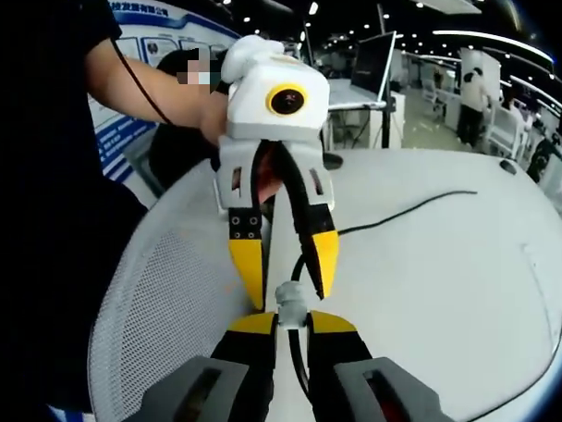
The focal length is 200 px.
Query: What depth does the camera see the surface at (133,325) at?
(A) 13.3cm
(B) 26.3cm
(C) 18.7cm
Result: A
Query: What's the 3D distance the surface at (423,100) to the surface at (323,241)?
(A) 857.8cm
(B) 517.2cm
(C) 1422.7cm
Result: B
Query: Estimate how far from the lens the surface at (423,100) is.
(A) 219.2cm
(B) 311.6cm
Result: B
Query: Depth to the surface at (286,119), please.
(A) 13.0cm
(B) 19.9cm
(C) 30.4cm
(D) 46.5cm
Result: A
